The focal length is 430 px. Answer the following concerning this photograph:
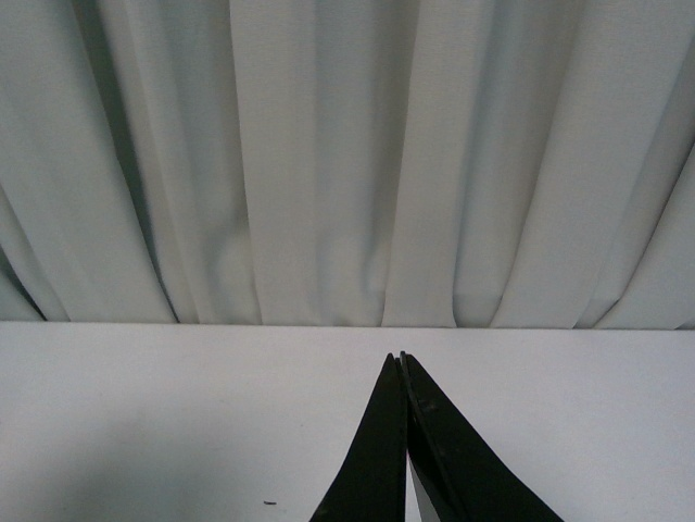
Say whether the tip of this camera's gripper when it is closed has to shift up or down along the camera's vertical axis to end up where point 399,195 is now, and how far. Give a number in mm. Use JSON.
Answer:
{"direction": "up", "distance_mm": 87}

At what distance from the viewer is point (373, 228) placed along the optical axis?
433 millimetres

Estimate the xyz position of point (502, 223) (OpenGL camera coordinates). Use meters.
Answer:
(0.152, 0.042, -0.426)

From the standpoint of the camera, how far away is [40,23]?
0.333 m

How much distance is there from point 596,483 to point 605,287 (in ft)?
0.668

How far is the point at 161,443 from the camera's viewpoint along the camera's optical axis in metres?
0.391

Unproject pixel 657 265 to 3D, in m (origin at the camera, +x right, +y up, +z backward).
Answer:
(0.315, 0.000, -0.436)

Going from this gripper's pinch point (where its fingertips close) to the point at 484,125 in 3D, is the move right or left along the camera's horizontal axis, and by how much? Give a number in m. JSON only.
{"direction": "right", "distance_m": 0.109}

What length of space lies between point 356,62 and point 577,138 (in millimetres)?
192

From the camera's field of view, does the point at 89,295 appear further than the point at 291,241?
Yes

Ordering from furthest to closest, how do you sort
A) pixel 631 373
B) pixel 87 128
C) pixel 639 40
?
pixel 631 373
pixel 87 128
pixel 639 40

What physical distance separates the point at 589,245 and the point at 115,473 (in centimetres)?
47.9

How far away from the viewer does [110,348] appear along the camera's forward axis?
0.495 m

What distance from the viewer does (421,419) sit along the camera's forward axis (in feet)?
0.248

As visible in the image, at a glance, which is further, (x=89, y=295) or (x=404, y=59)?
(x=89, y=295)

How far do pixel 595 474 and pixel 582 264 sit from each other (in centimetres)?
19.3

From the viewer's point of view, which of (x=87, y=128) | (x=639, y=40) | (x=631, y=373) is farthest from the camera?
(x=631, y=373)

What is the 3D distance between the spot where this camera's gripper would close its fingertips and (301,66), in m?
0.299

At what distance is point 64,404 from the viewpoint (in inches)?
17.00

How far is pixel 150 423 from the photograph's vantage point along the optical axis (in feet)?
1.346

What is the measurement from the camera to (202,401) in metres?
0.431

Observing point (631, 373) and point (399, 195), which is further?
point (631, 373)

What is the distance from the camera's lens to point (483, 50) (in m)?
0.318

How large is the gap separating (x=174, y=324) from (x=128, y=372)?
82 mm

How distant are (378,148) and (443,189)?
6.9 centimetres

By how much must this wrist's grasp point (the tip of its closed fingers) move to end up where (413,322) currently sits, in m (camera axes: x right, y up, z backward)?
(0.068, -0.043, -0.403)

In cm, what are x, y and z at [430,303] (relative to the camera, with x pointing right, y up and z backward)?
(9.1, -4.1, -47.8)
